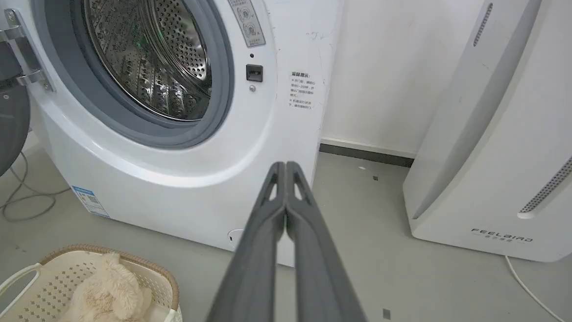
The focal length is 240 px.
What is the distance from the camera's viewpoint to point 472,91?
47.8 cm

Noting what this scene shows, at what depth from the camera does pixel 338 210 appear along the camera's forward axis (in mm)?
769

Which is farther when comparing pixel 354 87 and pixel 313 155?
pixel 354 87

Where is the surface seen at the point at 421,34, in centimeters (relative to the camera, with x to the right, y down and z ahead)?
(37.8, -35.4, 66.0)

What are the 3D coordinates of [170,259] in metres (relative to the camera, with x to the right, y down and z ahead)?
(-0.295, 0.250, 0.608)

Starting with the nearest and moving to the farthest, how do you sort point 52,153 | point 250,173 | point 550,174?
1. point 250,173
2. point 550,174
3. point 52,153

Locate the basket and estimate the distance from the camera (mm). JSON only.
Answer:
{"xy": [52, 275], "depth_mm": 444}

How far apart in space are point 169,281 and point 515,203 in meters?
0.73

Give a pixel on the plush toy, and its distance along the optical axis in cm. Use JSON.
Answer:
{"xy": [103, 299], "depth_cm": 40.9}

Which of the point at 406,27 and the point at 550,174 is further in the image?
the point at 406,27

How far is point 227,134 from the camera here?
40.0cm

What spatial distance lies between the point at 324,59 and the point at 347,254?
21.22 inches

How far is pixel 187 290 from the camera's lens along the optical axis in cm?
55.4

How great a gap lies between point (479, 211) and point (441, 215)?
79 mm

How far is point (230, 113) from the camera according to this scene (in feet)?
1.23

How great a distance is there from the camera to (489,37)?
43.7 cm

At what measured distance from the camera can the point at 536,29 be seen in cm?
34.4

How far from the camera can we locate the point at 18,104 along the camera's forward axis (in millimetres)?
391

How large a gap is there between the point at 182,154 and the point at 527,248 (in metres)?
0.87
